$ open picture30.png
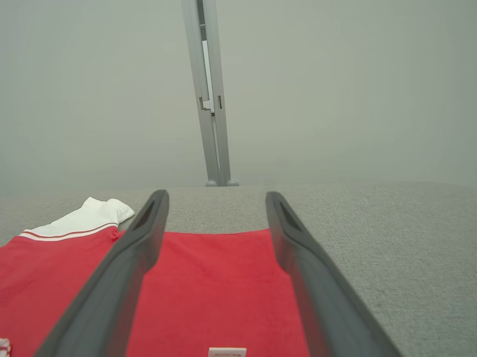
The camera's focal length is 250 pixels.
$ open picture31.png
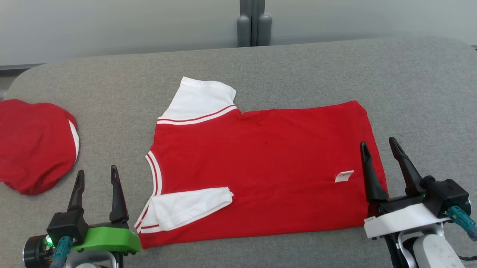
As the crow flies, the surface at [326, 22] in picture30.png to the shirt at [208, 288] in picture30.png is 25 in.
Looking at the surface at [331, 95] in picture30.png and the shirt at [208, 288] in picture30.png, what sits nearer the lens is the shirt at [208, 288] in picture30.png.
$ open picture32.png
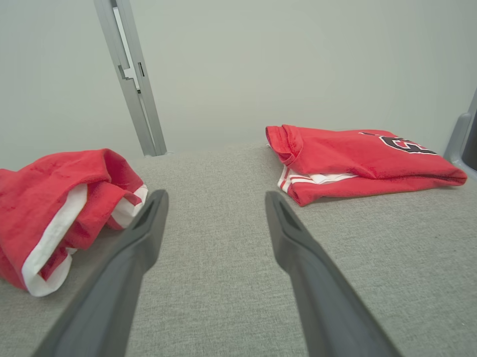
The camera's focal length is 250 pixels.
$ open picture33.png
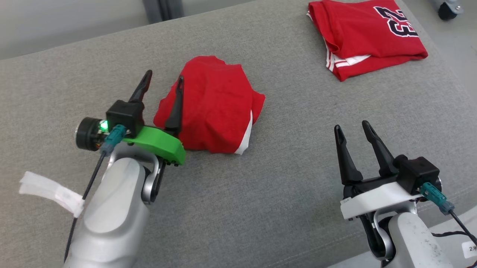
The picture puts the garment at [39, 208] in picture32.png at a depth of 7 in.
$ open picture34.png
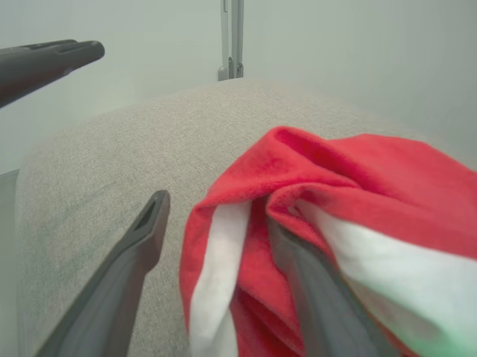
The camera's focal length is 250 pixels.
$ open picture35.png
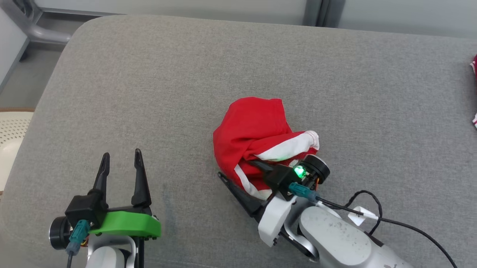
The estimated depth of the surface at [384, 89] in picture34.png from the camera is 26 in.
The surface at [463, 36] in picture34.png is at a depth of 20 in.
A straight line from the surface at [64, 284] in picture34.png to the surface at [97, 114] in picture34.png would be 29 in long.
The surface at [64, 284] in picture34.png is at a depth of 7 in.
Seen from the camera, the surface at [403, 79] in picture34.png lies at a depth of 24 in.
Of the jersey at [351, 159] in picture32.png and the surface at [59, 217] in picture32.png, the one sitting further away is the jersey at [351, 159] in picture32.png.
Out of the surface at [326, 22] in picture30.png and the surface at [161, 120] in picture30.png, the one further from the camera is the surface at [161, 120] in picture30.png.
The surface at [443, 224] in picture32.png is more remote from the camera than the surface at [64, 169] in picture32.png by 2 in.
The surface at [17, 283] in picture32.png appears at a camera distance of 8 in.
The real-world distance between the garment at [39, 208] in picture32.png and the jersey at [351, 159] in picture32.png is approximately 14 in.
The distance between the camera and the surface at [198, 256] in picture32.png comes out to 9 in.
